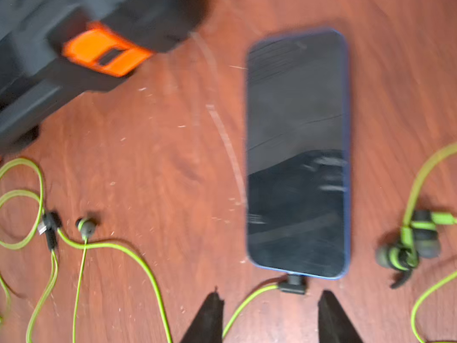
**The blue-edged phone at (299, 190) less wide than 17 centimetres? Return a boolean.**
true

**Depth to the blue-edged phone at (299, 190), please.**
The blue-edged phone at (299, 190) has a depth from the camera of 19.2 centimetres.

